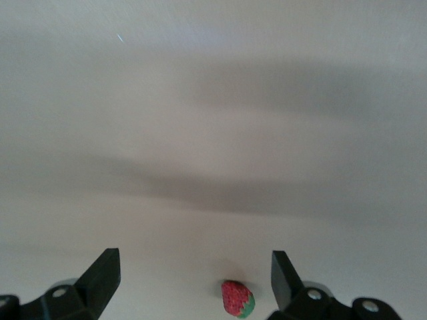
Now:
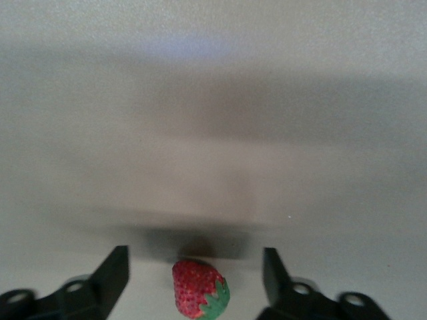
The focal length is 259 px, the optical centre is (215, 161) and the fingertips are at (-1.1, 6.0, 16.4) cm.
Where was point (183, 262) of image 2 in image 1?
[228, 283]
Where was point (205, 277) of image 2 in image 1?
[241, 292]
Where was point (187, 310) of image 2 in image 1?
[233, 311]
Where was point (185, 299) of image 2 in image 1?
[231, 305]
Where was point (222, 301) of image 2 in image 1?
[251, 306]
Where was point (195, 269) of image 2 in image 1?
[235, 288]
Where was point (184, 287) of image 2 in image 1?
[230, 298]
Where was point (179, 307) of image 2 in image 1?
[227, 309]
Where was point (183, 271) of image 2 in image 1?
[228, 288]
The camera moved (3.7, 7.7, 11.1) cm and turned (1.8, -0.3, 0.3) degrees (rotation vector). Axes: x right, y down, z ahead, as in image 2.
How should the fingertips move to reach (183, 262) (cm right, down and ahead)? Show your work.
In image 1: (228, 283)
Lens distortion: small
Without the rotation = (228, 283) rotated by (-1.8, 0.3, -0.3) degrees = (230, 293)
Parallax in x = 230 - 183 = 47 px
Pixels from centre = 230 - 215 = 15 px
Depth = (focal length * move right - pixels from centre * move ahead) / parallax = (259 * 3.7 - 15 * 11.1) / 47 = (958.3 - 166.5) / 47 = 791.8 / 47 = 16.8 cm
Right of the camera = (x - centre x) * depth / focal length = (183 - 215) * 16.8 / 259 = -2.1 cm
Down from the camera = (y - centre y) * depth / focal length = (262 - 161) * 16.8 / 259 = 6.6 cm
From the fingertips = (right, down, depth) - fingertips = (-2.1, 6.6, 16.8) - (-1.1, 6.0, 16.4) = (-1.0, 0.6, 0.4) cm
Is that point where the fingertips would close? yes
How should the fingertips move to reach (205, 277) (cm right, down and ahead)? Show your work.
In image 1: (241, 292)
Lens distortion: small
Without the rotation = (241, 292) rotated by (-1.8, 0.3, -0.3) degrees = (244, 302)
Parallax in x = 244 - 205 = 39 px
Pixels from centre = 244 - 215 = 29 px
Depth = (focal length * move right - pixels from centre * move ahead) / parallax = (259 * 3.7 - 29 * 11.1) / 39 = (958.3 - 321.9) / 39 = 636.4 / 39 = 16.3 cm
Right of the camera = (x - centre x) * depth / focal length = (205 - 215) * 16.3 / 259 = -0.6 cm
Down from the camera = (y - centre y) * depth / focal length = (277 - 161) * 16.3 / 259 = 7.3 cm
From the fingertips = (right, down, depth) - fingertips = (-0.6, 7.3, 16.3) - (-1.1, 6.0, 16.4) = (0.5, 1.3, -0.1) cm
Is that point where the fingertips would close? maybe
